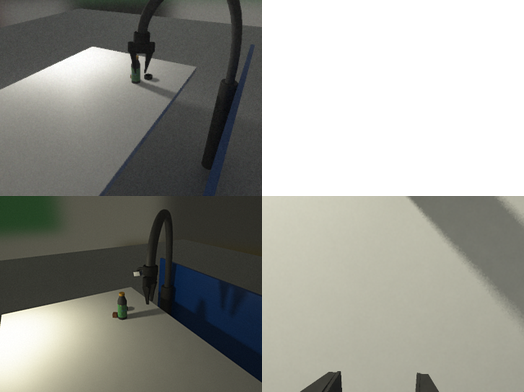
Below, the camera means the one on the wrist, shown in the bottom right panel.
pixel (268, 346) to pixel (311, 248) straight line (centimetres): 11.6
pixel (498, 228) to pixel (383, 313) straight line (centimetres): 13.6
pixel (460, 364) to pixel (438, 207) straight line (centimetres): 15.8
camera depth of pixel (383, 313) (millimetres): 263
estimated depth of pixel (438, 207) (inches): 9.1
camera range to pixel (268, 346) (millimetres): 292
